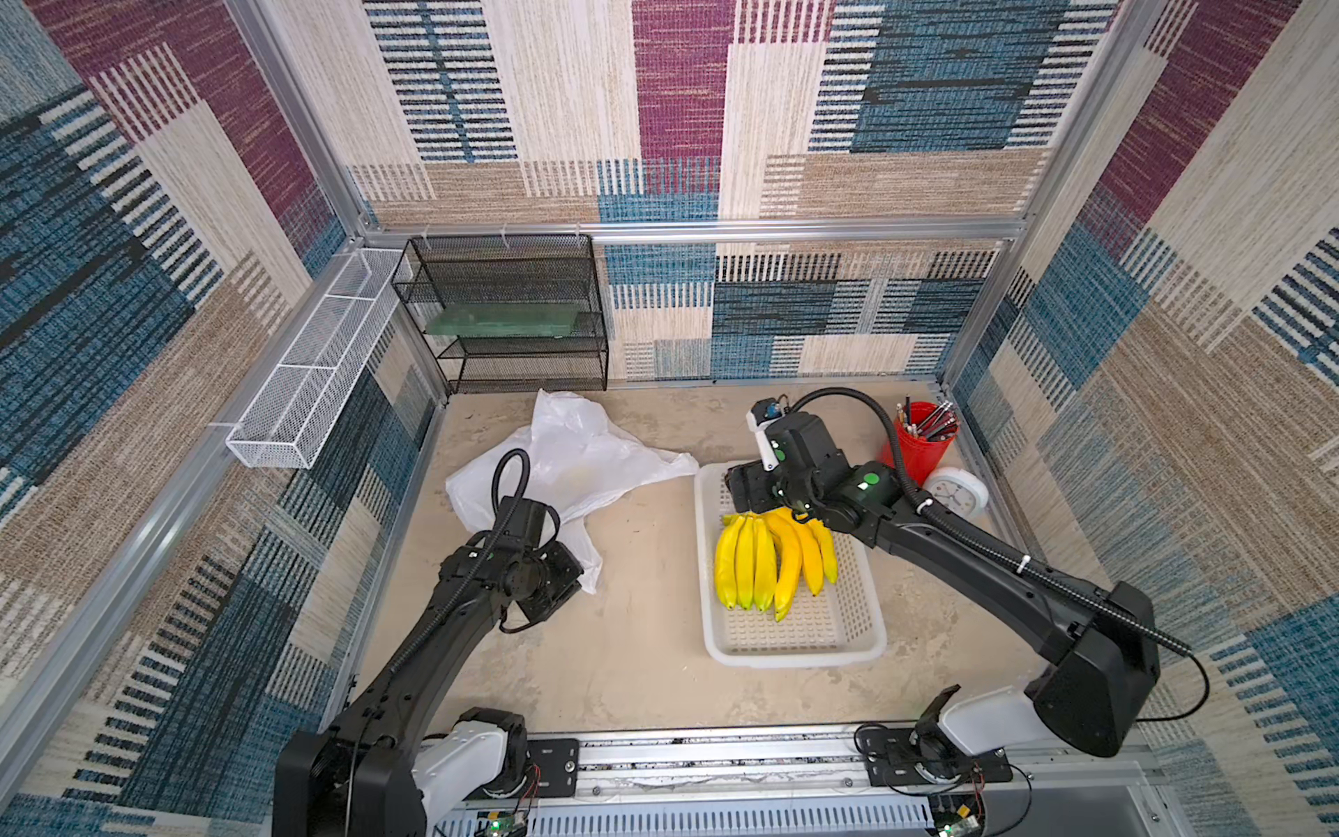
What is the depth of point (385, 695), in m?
0.44
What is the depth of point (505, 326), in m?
0.96
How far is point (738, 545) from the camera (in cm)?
90.5
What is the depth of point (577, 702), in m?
0.81
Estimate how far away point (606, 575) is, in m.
0.94
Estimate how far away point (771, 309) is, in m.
1.13
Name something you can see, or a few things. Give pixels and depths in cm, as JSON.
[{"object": "pens in cup", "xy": [943, 423], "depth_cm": 96.5}, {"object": "white wire mesh tray", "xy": [333, 370], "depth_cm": 72.1}, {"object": "green board on shelf", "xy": [545, 321], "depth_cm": 108.9}, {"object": "black wire mesh shelf", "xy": [503, 313], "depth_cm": 107.7}]
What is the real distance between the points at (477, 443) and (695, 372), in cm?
51.8
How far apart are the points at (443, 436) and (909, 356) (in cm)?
107.2
